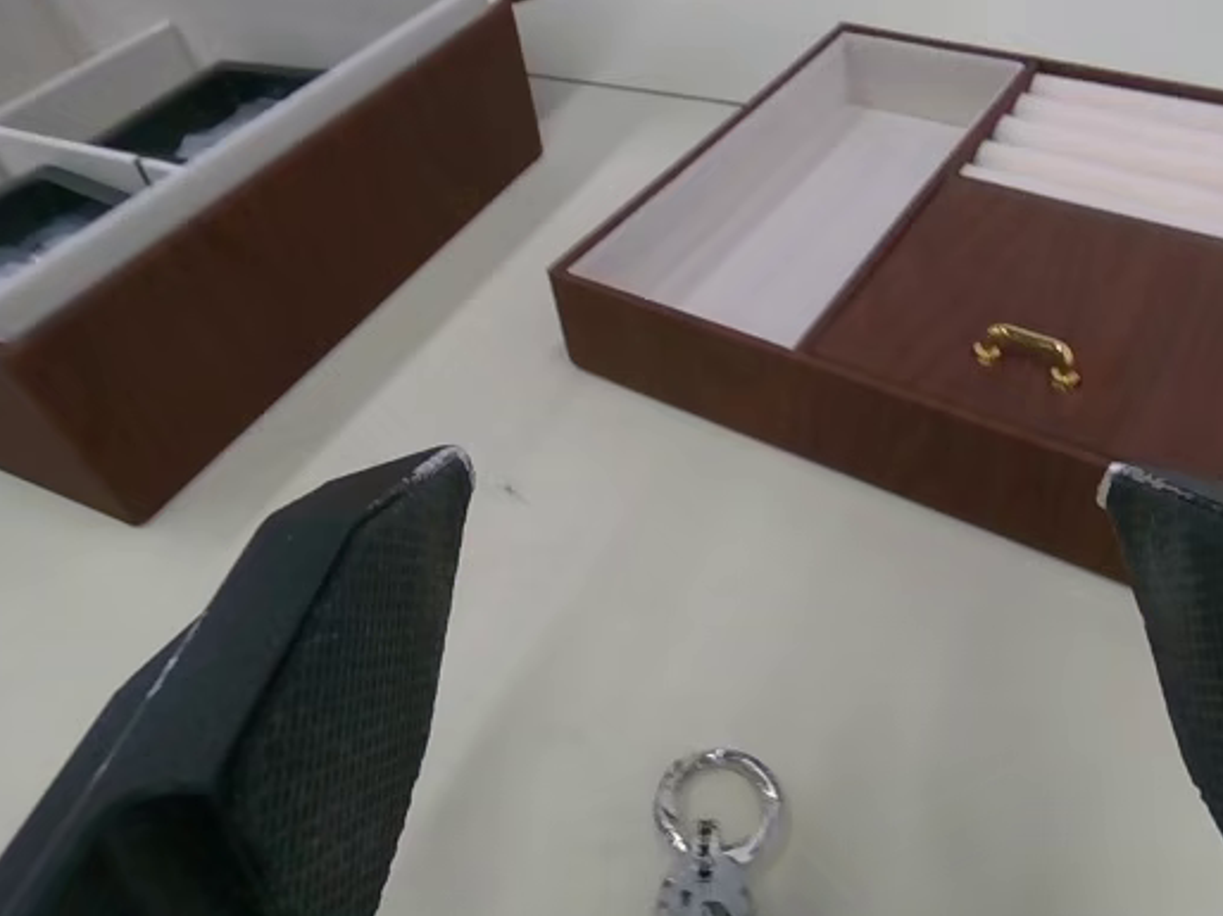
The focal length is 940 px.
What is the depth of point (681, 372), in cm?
21.5
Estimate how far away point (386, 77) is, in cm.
24.6
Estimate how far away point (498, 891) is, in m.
0.146
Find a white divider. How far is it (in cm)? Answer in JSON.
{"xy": [127, 79], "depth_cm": 32.7}
